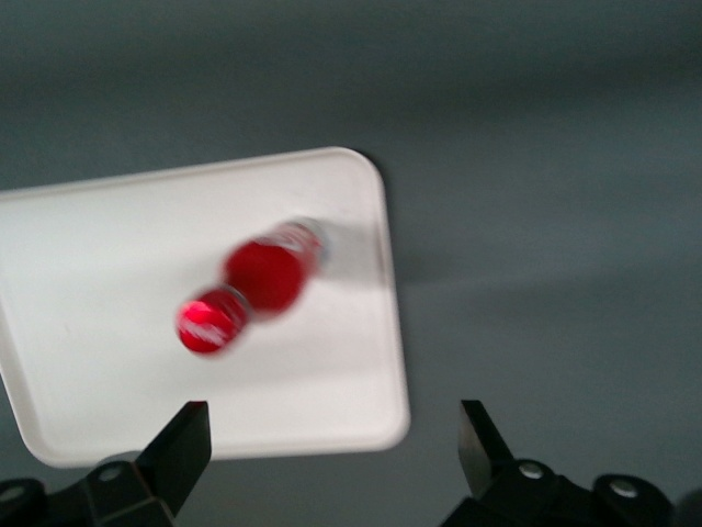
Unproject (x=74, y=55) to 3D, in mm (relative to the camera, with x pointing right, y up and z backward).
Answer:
(-224, 166, -333)

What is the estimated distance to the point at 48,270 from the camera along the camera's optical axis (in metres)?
0.374

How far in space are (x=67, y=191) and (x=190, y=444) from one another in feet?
1.071

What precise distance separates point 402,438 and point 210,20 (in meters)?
0.386

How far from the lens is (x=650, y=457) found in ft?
1.231

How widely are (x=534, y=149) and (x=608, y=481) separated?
0.930 feet

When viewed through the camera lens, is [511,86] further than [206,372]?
No

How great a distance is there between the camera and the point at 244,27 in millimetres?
320

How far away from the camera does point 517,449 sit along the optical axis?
382 mm

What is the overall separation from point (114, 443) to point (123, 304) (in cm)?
14.5

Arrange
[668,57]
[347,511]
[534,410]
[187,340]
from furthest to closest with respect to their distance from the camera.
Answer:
[347,511], [534,410], [668,57], [187,340]

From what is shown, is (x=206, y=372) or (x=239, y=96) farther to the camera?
(x=206, y=372)

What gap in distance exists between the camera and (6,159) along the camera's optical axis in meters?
0.355

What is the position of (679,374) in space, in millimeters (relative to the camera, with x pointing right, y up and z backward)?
(276, -95, -357)

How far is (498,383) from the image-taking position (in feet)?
1.213

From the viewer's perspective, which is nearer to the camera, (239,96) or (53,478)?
(239,96)

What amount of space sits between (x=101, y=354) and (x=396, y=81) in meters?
0.354

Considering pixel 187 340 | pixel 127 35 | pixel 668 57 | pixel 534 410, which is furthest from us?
pixel 534 410

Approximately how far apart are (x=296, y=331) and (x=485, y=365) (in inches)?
6.57

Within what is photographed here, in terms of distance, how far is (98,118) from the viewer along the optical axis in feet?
1.123

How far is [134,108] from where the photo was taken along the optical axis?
33.9 centimetres

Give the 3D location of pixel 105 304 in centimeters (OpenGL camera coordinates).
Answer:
(-22.5, -3.7, -37.8)

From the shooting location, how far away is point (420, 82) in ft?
1.052
